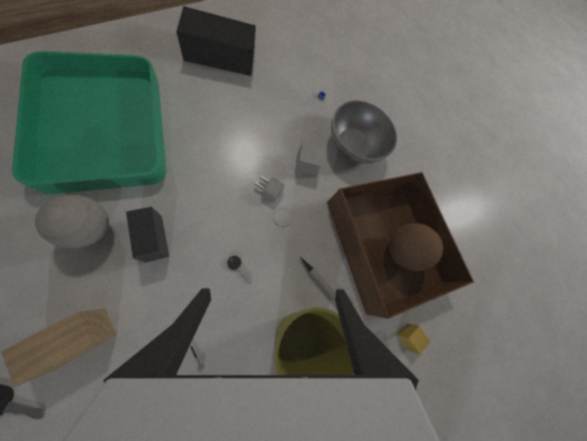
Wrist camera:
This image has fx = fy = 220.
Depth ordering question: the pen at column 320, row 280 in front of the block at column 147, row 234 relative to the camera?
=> No
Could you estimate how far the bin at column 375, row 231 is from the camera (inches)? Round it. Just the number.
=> 14
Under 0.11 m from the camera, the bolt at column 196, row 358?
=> No
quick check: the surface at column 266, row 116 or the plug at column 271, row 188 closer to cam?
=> plug at column 271, row 188
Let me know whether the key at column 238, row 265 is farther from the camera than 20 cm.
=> Yes
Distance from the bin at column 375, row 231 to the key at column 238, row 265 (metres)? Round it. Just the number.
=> 0.21
